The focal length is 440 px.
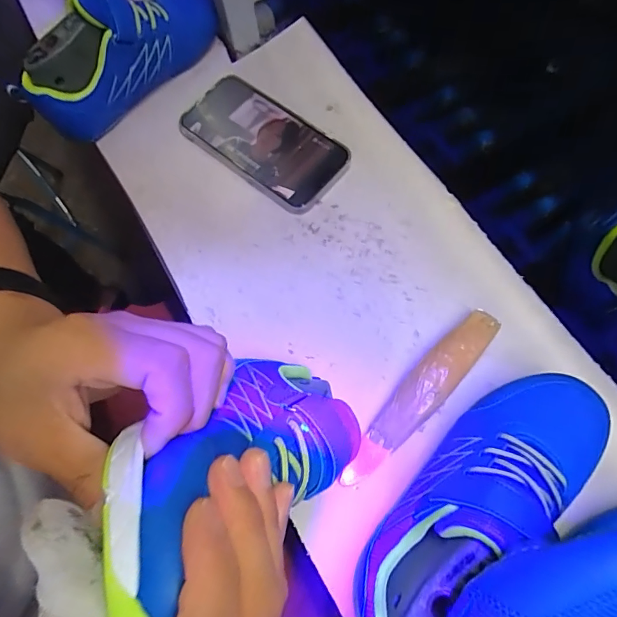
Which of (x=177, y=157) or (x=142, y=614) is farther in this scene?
(x=177, y=157)

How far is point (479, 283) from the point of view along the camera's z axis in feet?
1.20

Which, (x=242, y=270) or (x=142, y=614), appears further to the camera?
(x=242, y=270)

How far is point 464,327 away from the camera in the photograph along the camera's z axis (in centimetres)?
33.8

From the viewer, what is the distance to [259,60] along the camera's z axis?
0.45 metres

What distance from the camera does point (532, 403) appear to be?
0.956 feet

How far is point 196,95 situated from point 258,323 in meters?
0.25

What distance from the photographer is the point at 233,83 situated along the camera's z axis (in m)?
0.45

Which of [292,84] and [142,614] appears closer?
[142,614]

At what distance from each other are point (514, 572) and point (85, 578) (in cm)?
17.7

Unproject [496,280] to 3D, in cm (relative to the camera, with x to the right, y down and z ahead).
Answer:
(15.7, -2.3, 36.6)

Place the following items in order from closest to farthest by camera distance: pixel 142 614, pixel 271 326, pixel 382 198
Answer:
pixel 142 614 < pixel 271 326 < pixel 382 198

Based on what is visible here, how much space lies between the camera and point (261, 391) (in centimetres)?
25.9

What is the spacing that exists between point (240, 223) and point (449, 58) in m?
0.40

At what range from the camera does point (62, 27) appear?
37.4 centimetres

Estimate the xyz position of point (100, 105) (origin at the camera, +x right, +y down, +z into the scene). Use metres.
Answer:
(-0.192, -0.188, 0.405)

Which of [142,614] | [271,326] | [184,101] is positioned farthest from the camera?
[184,101]

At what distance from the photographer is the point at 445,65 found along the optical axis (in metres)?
0.60

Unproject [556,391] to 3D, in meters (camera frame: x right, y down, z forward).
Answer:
(0.166, 0.055, 0.293)

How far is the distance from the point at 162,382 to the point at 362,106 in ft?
1.17

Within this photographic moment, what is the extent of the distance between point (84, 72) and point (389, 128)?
0.922 feet

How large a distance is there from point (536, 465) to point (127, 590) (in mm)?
230

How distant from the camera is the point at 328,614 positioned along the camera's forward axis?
0.43m
